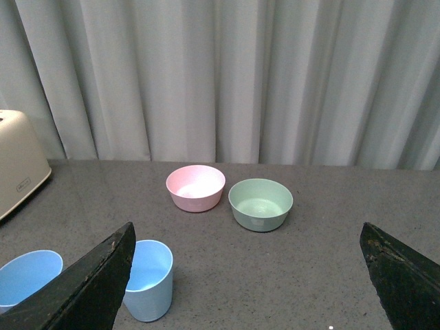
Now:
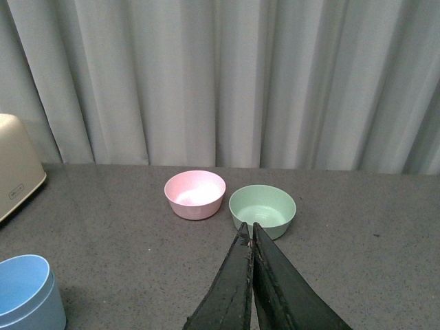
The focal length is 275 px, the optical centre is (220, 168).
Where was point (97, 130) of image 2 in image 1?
[100, 126]
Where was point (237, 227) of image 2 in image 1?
[236, 219]
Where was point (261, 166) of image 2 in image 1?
[260, 162]
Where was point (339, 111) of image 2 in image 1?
[335, 108]
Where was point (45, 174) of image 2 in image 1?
[50, 170]
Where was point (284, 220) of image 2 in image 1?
[282, 211]
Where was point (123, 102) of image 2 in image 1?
[126, 99]
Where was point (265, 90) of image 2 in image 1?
[263, 87]
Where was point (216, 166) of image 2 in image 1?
[217, 161]
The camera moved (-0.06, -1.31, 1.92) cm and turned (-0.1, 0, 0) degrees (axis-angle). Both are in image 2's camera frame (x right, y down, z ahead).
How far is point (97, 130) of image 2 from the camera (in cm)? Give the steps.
Same point in image 1: (100, 126)
Lens distortion: small
With the camera's turn undone = (100, 126) rotated by (0.1, 0, 0) degrees = (100, 126)
Parallax in y = 126 − 130 = -4 px, too small to triangulate
Estimated depth ≈ 67.2 cm
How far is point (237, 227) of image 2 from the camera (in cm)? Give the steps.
Same point in image 1: (236, 219)
Lens distortion: small
With the camera's turn undone = (236, 219) rotated by (0.1, 0, 0) degrees = (236, 219)
Parallax in y = 219 − 227 = -8 px, too small to triangulate
Estimated depth ≈ 49.1 cm
